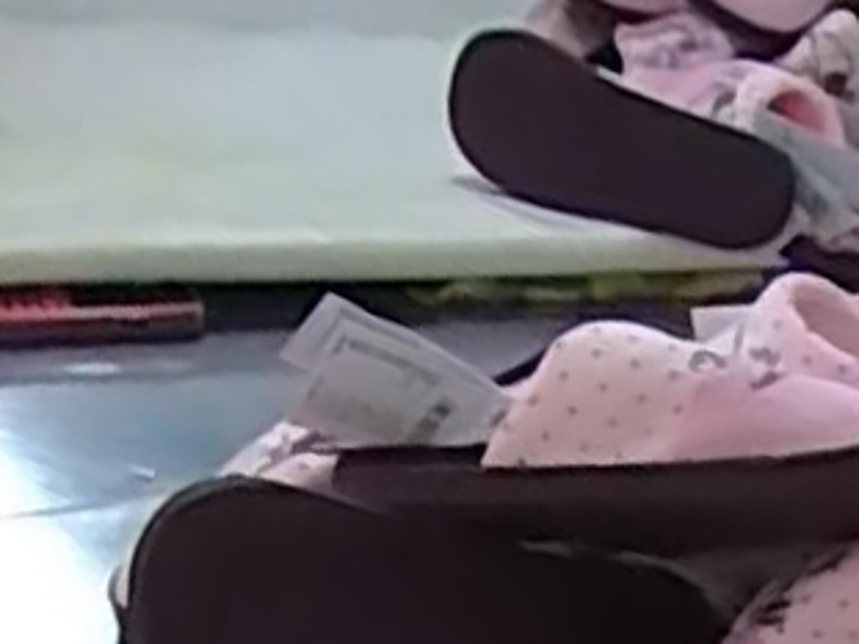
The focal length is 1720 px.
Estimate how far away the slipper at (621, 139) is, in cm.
115.0
